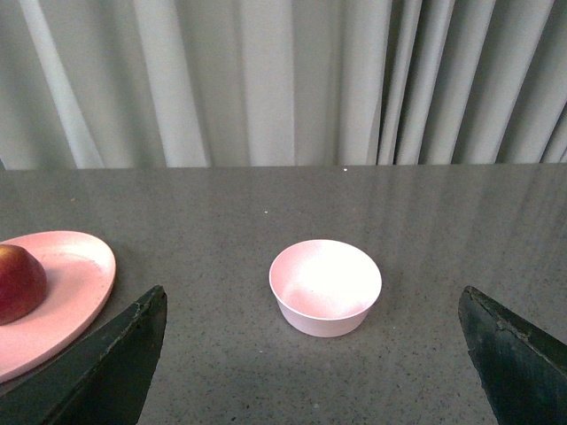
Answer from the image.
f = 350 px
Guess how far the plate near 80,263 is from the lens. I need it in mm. It's about 473 mm away.
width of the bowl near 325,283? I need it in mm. roughly 120 mm
